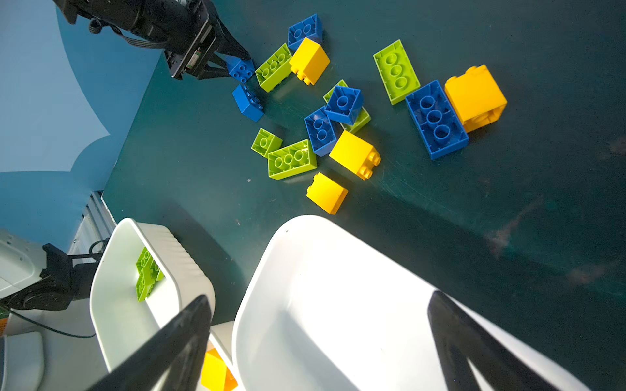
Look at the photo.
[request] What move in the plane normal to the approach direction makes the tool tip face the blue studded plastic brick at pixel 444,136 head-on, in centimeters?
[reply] right 12.6, then up 2.9
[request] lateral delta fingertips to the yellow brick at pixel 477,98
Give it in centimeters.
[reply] right 13.8
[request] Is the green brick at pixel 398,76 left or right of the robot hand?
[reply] right
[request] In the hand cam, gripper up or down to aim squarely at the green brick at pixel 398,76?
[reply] up
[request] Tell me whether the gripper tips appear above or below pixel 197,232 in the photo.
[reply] Below.
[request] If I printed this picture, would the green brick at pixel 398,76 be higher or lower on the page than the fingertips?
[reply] Higher.
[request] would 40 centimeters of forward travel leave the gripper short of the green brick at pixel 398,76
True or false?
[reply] False.
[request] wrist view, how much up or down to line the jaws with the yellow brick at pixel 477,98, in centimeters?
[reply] up 6.3
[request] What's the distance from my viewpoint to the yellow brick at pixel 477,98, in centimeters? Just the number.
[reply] 18.4
